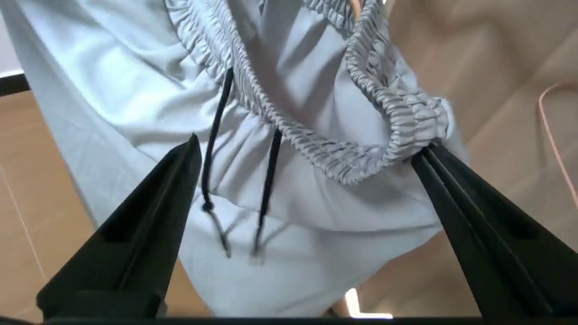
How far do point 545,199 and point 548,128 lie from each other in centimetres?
13.7

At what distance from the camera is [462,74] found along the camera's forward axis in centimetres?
48.9

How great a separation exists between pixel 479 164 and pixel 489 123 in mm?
88

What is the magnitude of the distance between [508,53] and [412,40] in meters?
0.151

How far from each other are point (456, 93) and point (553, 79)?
130mm

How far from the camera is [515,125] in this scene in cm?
47.1

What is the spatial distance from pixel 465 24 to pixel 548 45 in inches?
4.38

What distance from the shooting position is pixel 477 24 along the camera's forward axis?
1.436ft

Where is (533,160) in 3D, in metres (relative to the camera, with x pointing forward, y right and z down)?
(0.479, 0.408, -0.004)

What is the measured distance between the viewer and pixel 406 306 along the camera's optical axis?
910 millimetres

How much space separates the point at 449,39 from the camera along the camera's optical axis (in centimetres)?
47.5

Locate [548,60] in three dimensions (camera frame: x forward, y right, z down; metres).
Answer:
(0.399, 0.361, -0.142)

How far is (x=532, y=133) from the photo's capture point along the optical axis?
46.0 cm

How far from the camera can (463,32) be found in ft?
1.495

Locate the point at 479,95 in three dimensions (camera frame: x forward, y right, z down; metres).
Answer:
(0.488, 0.323, -0.114)

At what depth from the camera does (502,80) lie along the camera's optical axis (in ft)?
1.485

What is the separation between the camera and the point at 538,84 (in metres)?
0.422

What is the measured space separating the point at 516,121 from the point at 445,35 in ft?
0.593
